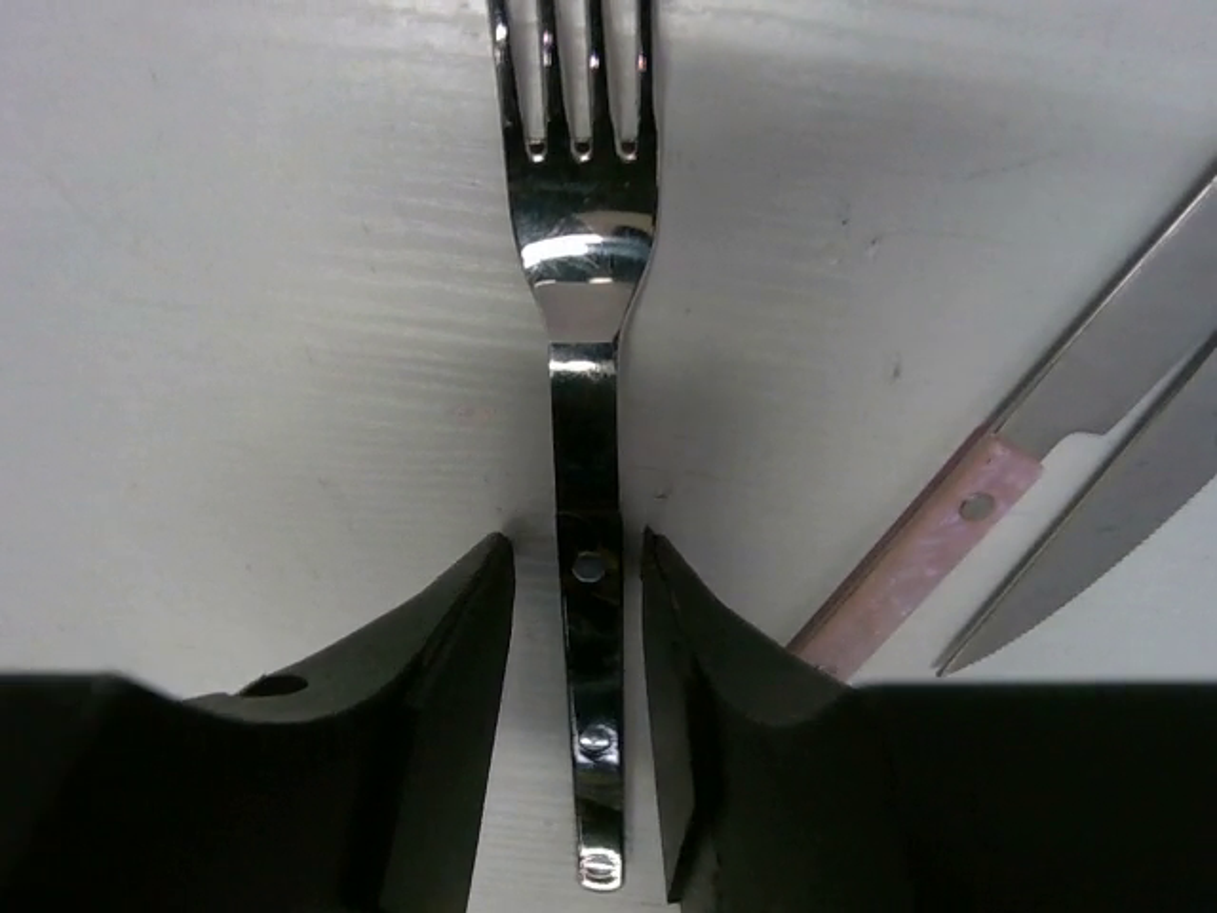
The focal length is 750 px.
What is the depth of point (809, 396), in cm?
13.2
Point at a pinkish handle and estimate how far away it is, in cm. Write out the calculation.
Location: (913, 554)
Edges: (895, 537), (941, 580)
Size in the image = √((941 - 895)² + (580 - 537)²) = 63 px
Real size ≈ 1.3 cm
Depth = focal length · real size / size in the image = 750 · 1.3 / 63 = 15.5 cm
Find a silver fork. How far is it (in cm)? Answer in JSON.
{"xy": [580, 248], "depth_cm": 12.1}
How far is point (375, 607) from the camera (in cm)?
15.9
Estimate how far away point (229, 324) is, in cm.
13.2
